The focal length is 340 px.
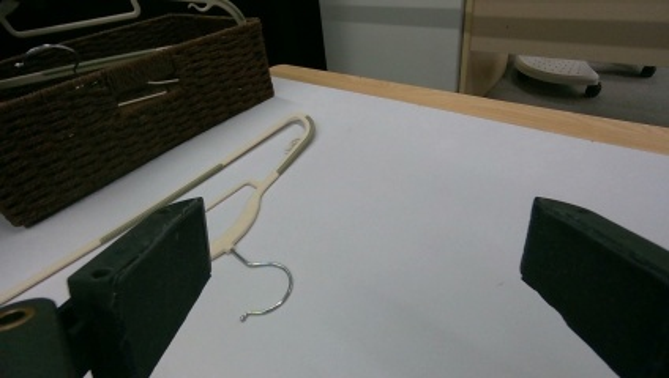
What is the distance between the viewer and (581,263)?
0.075 metres

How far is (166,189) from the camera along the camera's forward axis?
1.290 ft

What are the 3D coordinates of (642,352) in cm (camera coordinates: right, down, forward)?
(5.8, 3.0, 6.4)

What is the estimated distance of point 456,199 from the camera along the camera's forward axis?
0.314m

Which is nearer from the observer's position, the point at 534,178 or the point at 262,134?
the point at 534,178

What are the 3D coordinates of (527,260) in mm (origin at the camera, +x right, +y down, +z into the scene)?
(53, 19, 92)

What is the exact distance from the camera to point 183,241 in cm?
7.9

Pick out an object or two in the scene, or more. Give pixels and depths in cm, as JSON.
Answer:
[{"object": "hook", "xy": [291, 282], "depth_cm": 26.6}]

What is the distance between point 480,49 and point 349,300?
4.670 ft

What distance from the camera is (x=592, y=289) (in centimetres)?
7.3

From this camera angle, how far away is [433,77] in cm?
153.8

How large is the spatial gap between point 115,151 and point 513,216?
43.6 centimetres

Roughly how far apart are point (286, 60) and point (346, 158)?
1259mm

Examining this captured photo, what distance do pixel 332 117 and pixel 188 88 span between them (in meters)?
0.194

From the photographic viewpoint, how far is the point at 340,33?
66.70 inches

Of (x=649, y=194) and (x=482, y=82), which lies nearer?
(x=649, y=194)

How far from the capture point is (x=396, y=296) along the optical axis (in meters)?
0.244
